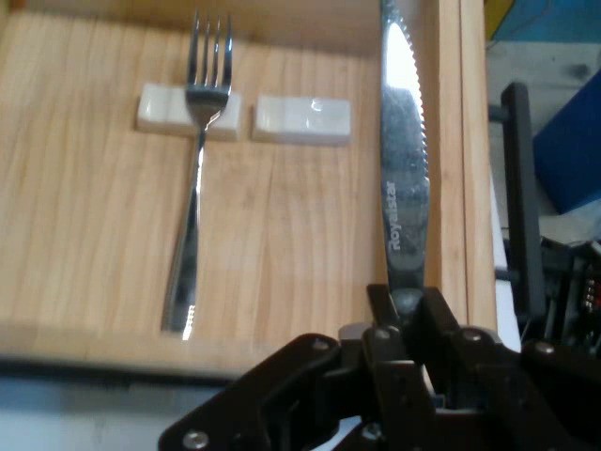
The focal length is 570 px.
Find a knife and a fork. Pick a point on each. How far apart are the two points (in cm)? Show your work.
Knife: pixel (405, 179), depth ≈ 17.7 cm
Fork: pixel (193, 217), depth ≈ 41.1 cm
Offset in the image plane ≈ 11.0 cm
Depth offset = 41.1 - 17.7 = 23.4 cm
Total distance = √(offset in the image plane² + depth offset²) = √(11.0² + 23.4²) = 25.9 cm
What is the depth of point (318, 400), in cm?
13.2
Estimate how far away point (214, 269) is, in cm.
40.0
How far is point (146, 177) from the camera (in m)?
0.421
